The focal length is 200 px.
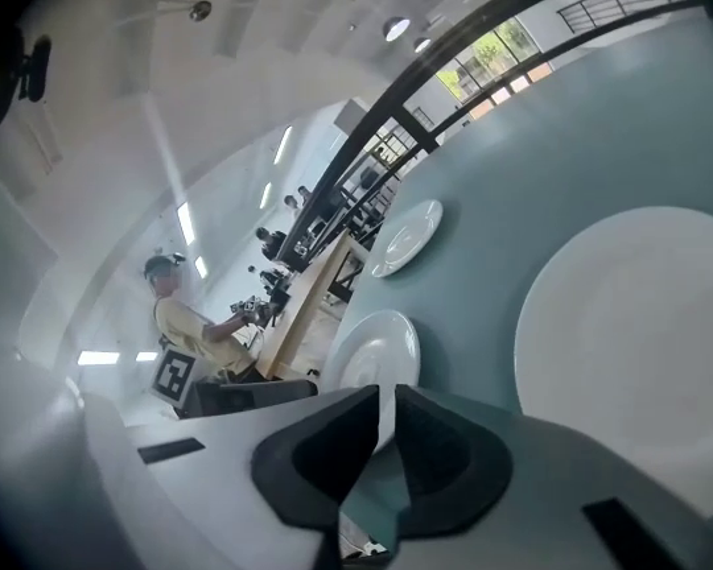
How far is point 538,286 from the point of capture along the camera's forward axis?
3.54 inches

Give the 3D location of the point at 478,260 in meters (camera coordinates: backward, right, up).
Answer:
(-0.161, 0.111, 0.023)

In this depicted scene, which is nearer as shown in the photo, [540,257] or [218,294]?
[540,257]

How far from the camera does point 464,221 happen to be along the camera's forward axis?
0.690 feet

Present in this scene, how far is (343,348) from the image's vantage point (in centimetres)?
24.9

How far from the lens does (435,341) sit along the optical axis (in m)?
0.155

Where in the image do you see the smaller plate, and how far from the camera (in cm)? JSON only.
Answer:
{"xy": [379, 348], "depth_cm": 21.2}

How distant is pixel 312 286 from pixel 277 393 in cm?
69.1

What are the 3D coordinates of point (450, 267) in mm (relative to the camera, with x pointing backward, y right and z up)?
(-188, 96, 19)

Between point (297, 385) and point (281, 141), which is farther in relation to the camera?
point (281, 141)

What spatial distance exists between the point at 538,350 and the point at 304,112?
377.5 cm

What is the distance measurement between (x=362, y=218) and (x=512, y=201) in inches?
109.32

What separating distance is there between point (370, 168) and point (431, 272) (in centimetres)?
364.1

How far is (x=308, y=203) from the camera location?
44.37 inches

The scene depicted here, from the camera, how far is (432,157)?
497 millimetres

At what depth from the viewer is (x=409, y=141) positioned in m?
4.058

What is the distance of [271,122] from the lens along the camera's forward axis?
2.129 metres

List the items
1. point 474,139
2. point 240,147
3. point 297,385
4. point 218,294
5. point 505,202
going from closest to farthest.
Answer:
point 505,202 < point 297,385 < point 474,139 < point 240,147 < point 218,294
